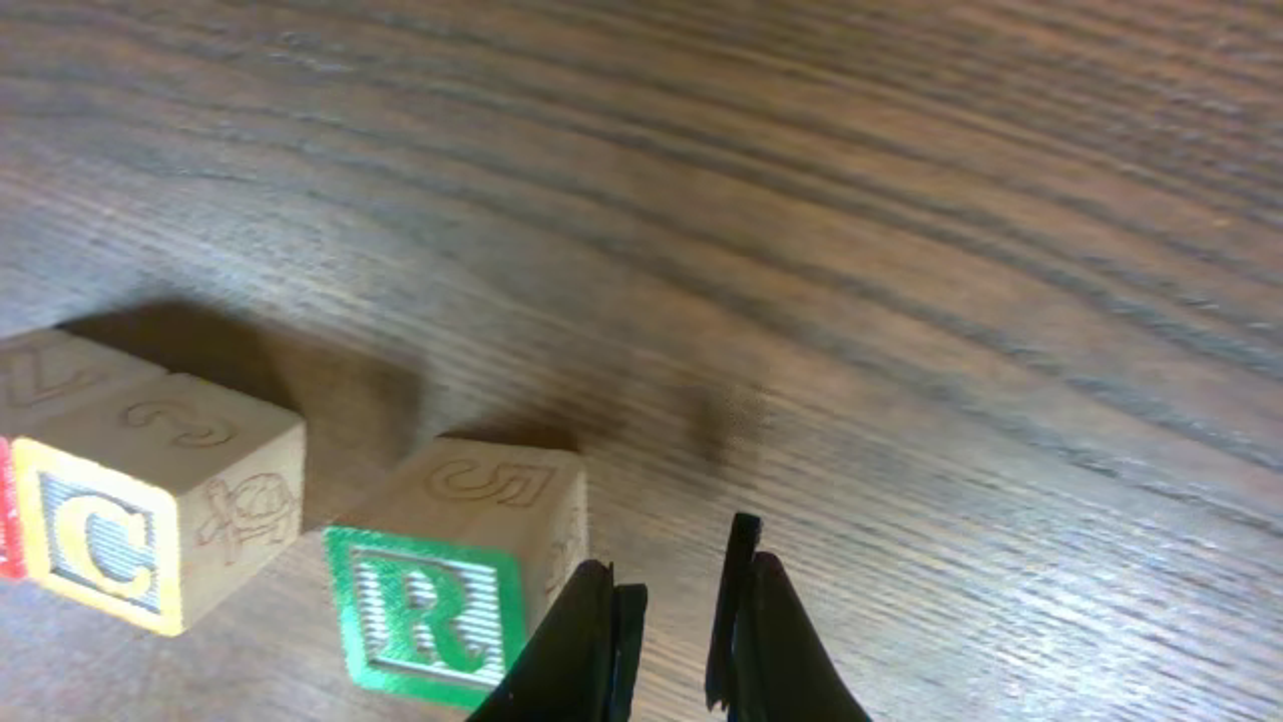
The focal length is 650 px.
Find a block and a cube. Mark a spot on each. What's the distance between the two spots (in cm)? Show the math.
Block: pixel (157, 472), depth ≈ 10.1 cm
Cube: pixel (61, 372), depth ≈ 11.7 cm
Offset in the image plane ≈ 3.4 cm
Depth offset = 11.7 - 10.1 = 1.6 cm
Distance = √(offset in the image plane² + depth offset²) = √(3.4² + 1.6²) = 3.8 cm
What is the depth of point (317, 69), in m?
0.10
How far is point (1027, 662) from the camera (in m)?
0.11
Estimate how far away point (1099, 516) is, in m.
0.10
